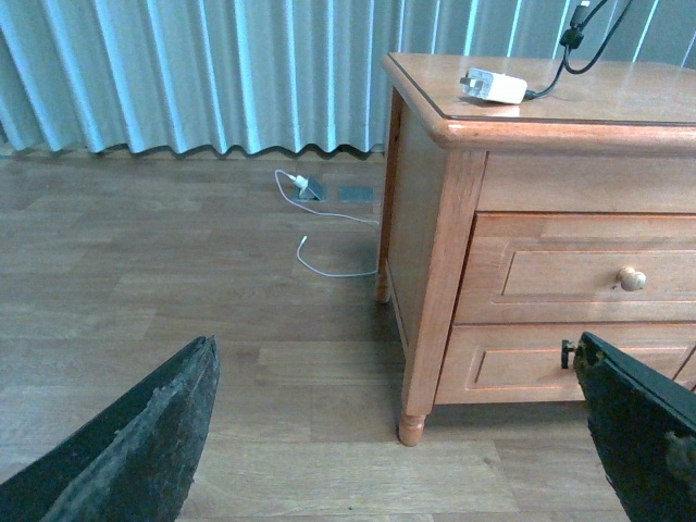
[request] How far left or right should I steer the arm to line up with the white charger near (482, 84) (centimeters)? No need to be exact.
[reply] Around 12 centimeters right.
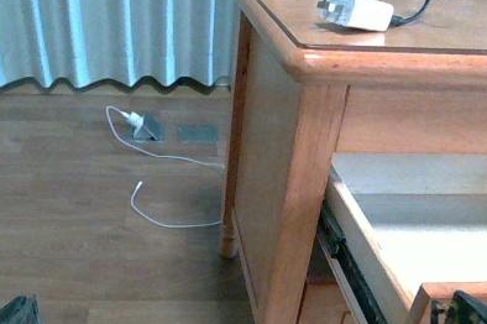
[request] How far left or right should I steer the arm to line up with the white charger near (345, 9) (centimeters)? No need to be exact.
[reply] Around 12 centimeters right.
